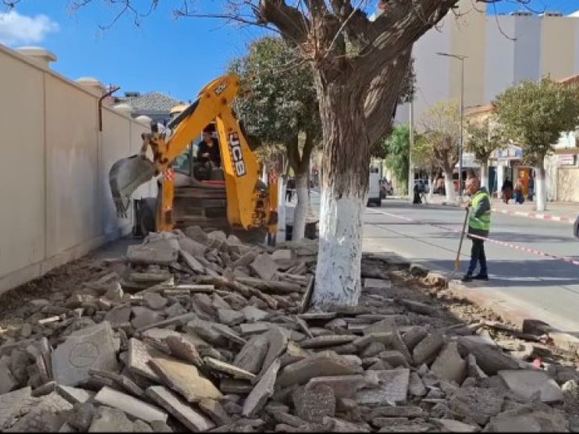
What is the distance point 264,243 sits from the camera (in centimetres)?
1395

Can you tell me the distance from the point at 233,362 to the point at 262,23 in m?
4.12

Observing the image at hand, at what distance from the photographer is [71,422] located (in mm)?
3551

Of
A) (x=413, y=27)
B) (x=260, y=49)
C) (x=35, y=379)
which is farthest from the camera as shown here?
(x=260, y=49)

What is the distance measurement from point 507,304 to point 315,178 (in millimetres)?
47350

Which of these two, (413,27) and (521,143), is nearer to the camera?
(413,27)

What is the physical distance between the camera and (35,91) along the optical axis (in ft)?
31.9

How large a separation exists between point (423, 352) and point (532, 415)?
1.50 metres

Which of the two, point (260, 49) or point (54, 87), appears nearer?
point (54, 87)

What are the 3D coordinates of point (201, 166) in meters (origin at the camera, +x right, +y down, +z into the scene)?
(-1.91, -1.10, 14.77)

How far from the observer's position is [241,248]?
34.0 ft

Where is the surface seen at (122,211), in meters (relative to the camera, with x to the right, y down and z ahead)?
(-2.96, -0.10, 12.05)

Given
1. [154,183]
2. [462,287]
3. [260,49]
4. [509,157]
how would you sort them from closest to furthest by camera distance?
[462,287]
[260,49]
[154,183]
[509,157]

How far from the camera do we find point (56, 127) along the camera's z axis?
35.5 feet

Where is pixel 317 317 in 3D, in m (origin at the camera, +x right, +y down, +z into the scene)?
(0.27, 0.97, 6.57)

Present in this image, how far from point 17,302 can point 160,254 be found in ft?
5.78

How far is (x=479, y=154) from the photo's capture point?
1767 inches

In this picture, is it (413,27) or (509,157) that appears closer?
(413,27)

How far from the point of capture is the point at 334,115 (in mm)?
7209

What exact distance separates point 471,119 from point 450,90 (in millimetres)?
17262

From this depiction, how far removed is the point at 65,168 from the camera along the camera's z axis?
11.4 metres

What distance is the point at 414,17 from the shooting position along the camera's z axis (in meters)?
6.87

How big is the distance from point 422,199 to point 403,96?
30.4 m
